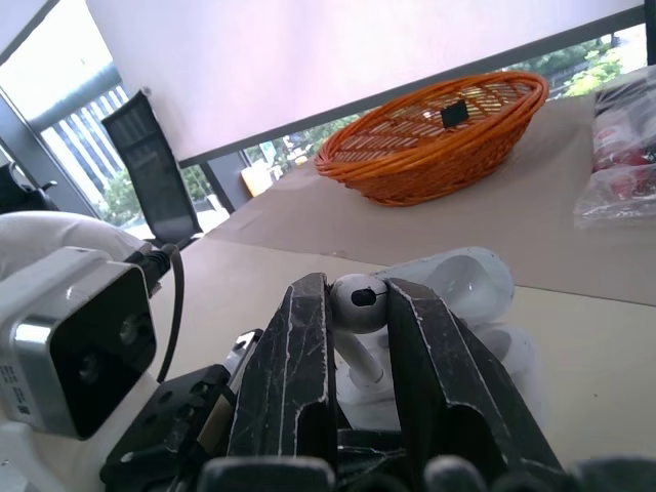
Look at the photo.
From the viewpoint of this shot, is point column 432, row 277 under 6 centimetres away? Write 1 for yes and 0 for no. 0
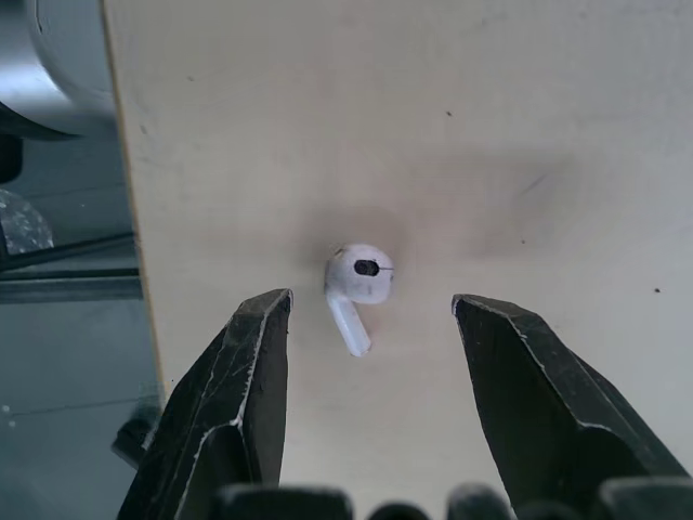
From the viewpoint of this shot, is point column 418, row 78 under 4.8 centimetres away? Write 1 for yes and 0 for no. 0
